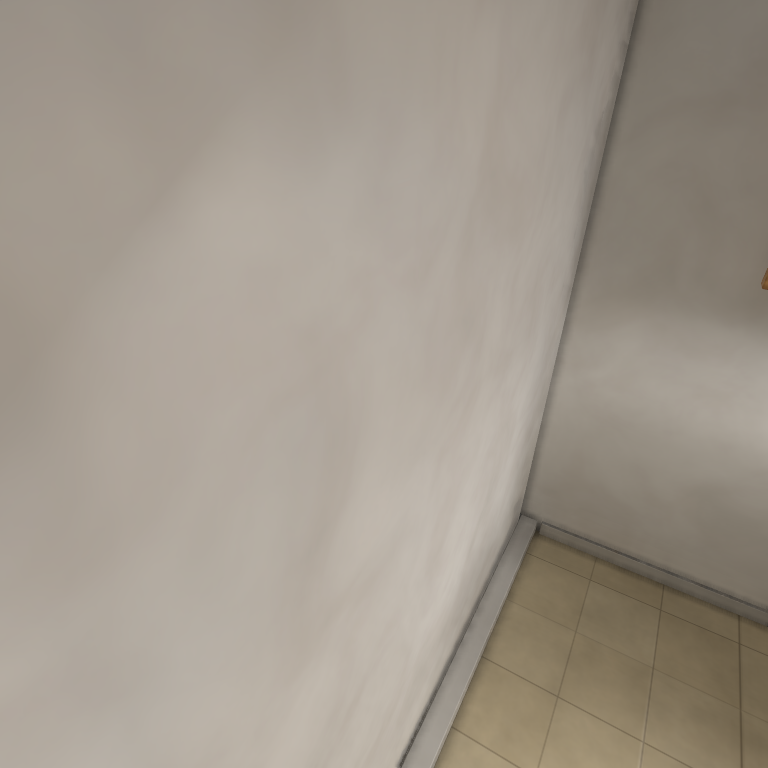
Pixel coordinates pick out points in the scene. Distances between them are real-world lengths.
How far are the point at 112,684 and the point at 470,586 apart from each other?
1.762 m

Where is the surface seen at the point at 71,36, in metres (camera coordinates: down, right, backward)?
(-0.190, -0.171, -0.281)

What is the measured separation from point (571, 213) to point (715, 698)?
199.1 cm

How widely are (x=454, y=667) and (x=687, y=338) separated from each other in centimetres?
158.6

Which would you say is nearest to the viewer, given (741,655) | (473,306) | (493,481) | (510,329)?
(473,306)

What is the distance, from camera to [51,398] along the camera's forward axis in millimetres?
329

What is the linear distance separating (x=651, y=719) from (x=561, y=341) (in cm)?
152.7

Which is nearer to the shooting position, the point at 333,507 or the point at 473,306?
the point at 333,507

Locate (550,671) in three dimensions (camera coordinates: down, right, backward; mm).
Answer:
(1194, 692, -2134)

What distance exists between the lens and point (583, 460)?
2.455 metres

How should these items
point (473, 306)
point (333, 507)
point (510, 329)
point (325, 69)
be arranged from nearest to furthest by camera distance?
point (325, 69)
point (333, 507)
point (473, 306)
point (510, 329)

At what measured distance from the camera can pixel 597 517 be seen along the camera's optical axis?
2.558 metres

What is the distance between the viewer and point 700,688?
2.092 metres

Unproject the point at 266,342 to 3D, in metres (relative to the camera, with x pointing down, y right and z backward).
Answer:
(-0.040, -0.115, -0.501)

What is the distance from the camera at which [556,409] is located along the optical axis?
7.897ft

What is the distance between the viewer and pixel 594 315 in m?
2.126

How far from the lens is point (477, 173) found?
854 millimetres

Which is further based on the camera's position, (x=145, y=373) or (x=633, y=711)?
(x=633, y=711)

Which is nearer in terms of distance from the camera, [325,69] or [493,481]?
[325,69]

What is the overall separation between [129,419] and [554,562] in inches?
103.01

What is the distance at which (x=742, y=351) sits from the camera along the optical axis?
1912 mm

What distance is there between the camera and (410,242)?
71.1 centimetres

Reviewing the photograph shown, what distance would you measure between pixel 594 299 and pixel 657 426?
0.621m
